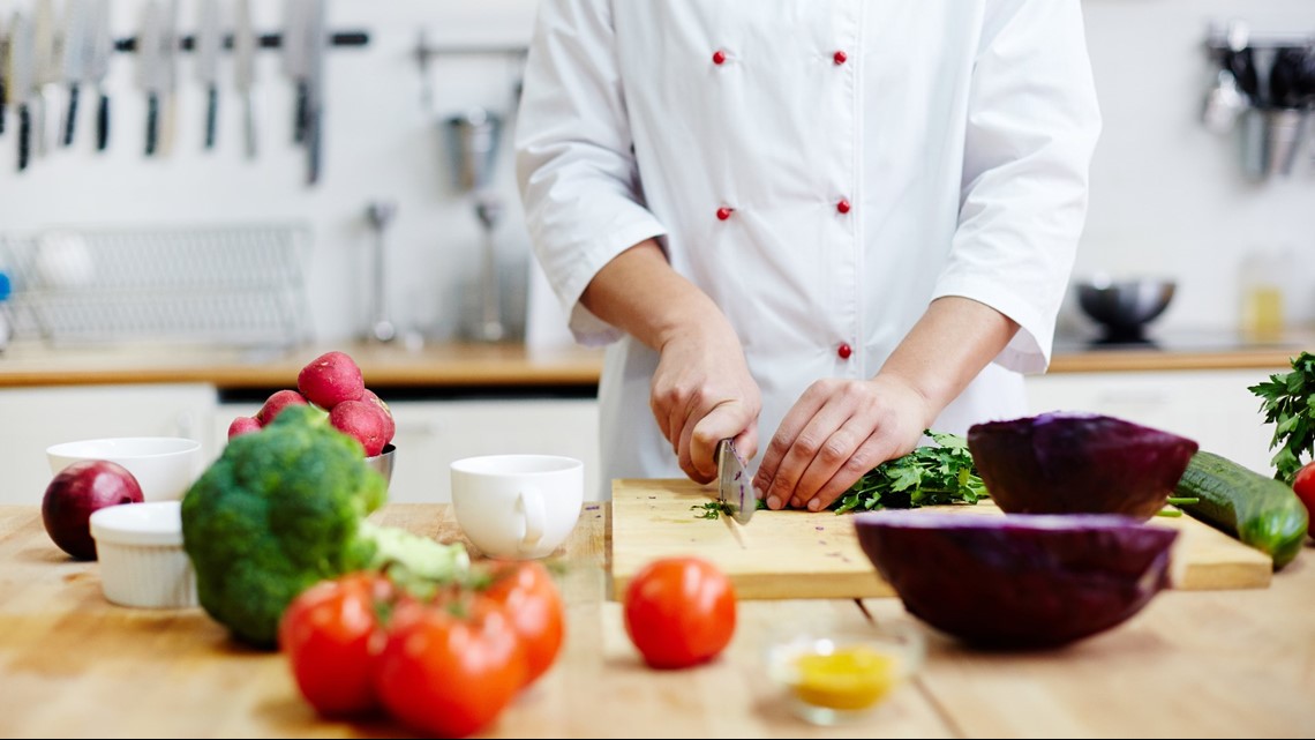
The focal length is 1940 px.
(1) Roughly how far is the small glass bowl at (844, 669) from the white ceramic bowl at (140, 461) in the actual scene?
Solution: They're about 0.5 m apart.
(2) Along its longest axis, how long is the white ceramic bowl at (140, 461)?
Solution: It measures roughly 0.1 m.
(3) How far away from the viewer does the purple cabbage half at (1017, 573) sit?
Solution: 1.0 m.
